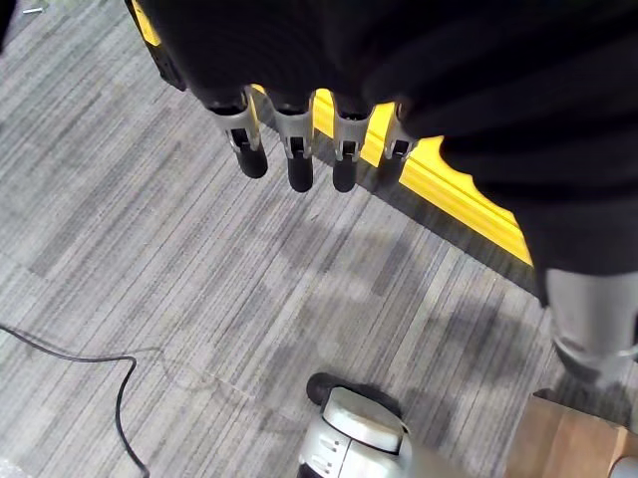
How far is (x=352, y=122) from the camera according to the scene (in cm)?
12.9

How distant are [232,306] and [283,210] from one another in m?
0.213

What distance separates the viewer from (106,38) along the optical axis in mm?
674

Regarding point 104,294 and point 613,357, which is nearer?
point 613,357

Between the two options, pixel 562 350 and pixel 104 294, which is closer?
pixel 562 350

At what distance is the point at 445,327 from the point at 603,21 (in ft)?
2.079

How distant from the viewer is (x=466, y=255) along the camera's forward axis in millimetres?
651

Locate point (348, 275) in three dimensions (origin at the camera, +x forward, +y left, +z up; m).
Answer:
(0.626, -0.045, -0.039)

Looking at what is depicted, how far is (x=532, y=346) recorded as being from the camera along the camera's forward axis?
0.630 meters

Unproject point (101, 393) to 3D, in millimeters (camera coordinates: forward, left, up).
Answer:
(571, 408, -251)

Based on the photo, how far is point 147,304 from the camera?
601 mm

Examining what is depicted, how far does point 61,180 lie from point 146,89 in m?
0.252

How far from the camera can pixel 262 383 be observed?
0.594 metres

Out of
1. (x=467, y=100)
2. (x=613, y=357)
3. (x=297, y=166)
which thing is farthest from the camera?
(x=297, y=166)

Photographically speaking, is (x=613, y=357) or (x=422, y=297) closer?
(x=613, y=357)

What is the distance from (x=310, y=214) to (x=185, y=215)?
0.806 ft

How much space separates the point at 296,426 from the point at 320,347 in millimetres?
150

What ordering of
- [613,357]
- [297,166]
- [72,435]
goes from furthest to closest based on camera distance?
1. [72,435]
2. [297,166]
3. [613,357]

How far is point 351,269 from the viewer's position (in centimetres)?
62.8

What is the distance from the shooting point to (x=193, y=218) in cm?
62.1

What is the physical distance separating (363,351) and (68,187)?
2.173 feet

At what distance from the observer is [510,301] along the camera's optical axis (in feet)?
2.106

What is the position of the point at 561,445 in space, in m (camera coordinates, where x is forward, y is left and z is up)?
(0.524, -0.394, -0.318)
